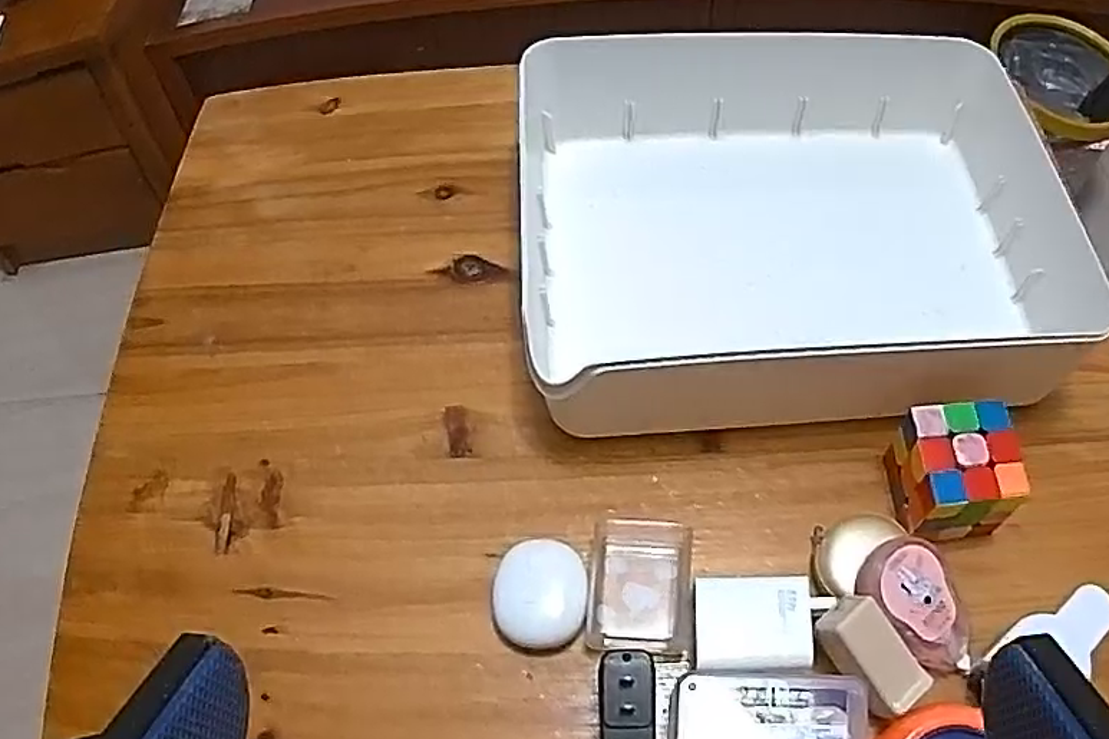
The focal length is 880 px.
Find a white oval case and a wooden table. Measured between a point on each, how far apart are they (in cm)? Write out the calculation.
White oval case: pixel (538, 594), depth ≈ 42.0 cm
Wooden table: pixel (320, 436), depth ≈ 49.0 cm
Offset in the image plane ≈ 15.0 cm
Depth offset = 49.0 − 42.0 = 7.0 cm
Straight-line distance = √(offset in the image plane² + depth offset²) = √(15.0² + 7.0²) = 16.6 cm
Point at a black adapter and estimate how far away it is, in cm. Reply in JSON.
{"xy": [629, 716], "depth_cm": 38.1}
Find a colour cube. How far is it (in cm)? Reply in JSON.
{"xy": [959, 469], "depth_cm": 39.7}
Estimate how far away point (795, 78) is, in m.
0.551
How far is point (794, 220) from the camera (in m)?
0.561
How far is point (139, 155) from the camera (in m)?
1.222
